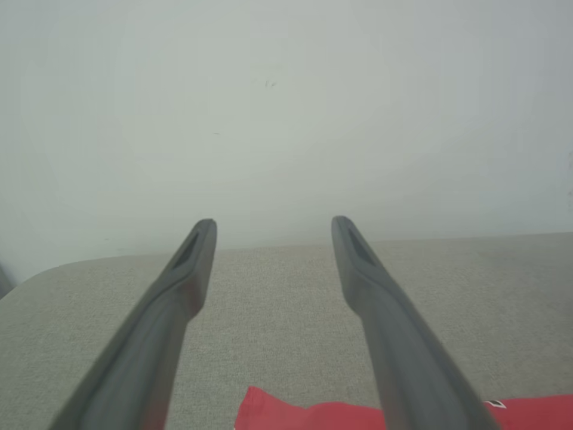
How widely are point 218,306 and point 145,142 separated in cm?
38.4

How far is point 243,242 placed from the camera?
26.49 inches

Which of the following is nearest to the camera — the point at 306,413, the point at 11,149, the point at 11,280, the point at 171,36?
the point at 306,413

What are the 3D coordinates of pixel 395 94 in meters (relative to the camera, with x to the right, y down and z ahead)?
(0.213, -0.235, 0.560)

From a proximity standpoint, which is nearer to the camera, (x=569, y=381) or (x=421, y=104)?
(x=569, y=381)

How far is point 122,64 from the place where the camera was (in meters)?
0.511

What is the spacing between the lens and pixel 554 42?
537 millimetres

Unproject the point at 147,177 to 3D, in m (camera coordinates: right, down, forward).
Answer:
(-0.288, -0.078, 0.602)

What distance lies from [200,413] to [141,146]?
497 mm

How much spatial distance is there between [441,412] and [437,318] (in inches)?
12.87

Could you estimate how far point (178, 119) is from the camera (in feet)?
1.825

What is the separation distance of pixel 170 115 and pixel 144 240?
28.9 cm

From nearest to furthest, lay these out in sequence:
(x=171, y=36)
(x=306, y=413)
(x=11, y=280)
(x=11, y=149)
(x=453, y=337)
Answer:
(x=306, y=413) → (x=453, y=337) → (x=171, y=36) → (x=11, y=149) → (x=11, y=280)

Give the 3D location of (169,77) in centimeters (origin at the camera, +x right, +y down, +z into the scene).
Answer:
(-21.6, -25.3, 52.5)

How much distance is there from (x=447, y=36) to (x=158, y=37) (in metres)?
0.528

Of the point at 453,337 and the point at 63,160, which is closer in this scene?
the point at 453,337

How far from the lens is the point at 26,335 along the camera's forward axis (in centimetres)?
32.8

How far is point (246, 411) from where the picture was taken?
24.5cm

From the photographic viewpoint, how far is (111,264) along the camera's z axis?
469 millimetres

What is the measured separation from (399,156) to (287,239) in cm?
30.3

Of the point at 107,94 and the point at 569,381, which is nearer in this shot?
the point at 569,381

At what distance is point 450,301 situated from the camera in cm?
35.8

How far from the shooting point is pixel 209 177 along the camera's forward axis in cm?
60.8
